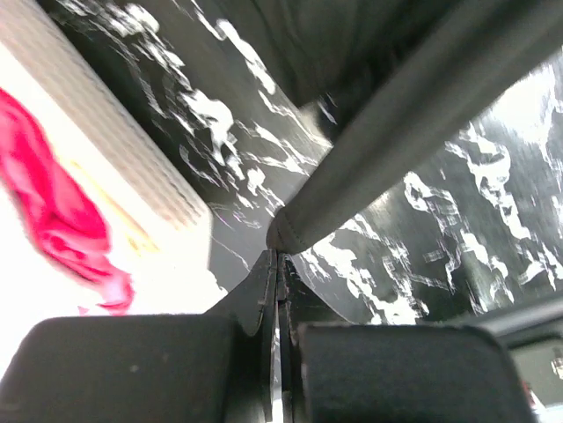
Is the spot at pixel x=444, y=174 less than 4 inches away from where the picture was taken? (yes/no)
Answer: No.
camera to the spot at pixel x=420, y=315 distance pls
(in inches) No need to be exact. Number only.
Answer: 13
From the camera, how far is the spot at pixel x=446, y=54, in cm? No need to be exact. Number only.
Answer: 14
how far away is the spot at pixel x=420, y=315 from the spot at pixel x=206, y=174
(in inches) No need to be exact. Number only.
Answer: 10
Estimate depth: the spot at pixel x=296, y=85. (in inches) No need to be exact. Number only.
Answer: 10
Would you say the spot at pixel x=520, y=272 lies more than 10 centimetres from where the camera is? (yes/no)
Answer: Yes.
